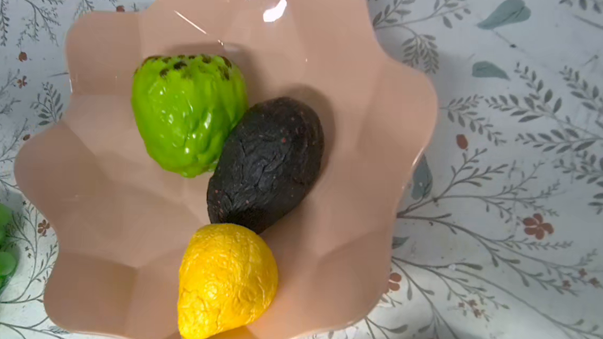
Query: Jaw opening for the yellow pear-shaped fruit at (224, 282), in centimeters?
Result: 5.3
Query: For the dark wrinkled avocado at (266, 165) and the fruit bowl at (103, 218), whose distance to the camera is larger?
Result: fruit bowl
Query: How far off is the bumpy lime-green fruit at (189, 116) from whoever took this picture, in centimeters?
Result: 20.6
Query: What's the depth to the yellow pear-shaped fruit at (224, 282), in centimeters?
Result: 18.1
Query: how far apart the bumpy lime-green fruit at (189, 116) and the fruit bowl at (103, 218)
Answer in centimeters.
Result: 9.7
